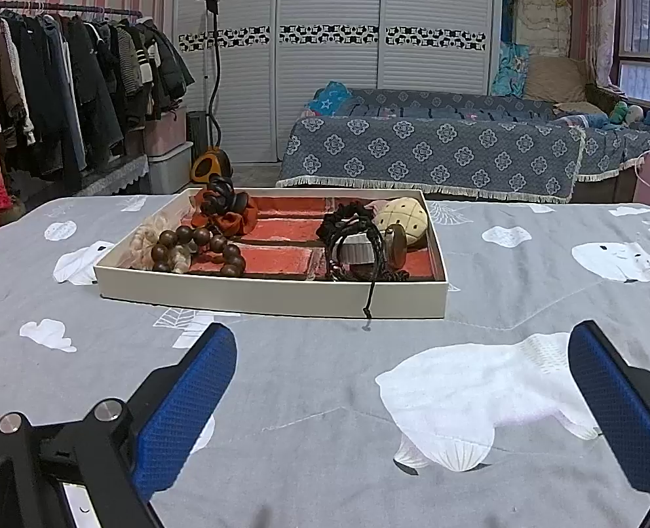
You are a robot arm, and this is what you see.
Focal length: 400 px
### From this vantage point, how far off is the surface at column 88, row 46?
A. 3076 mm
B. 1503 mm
B

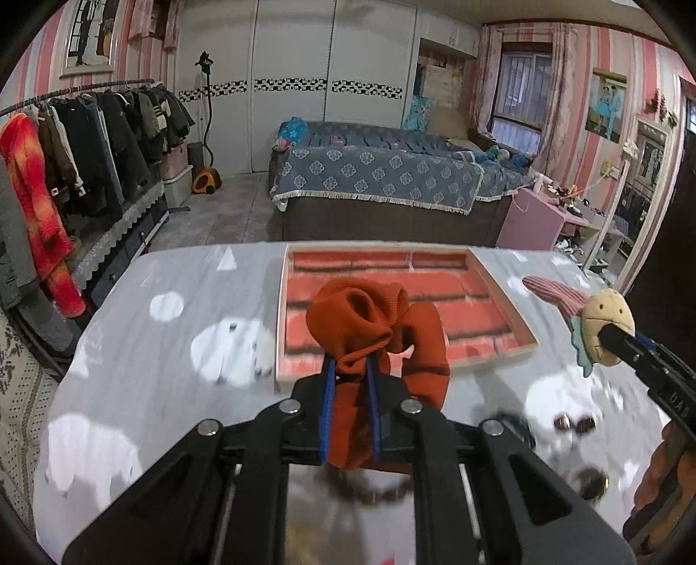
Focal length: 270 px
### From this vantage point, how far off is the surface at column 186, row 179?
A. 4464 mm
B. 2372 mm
B

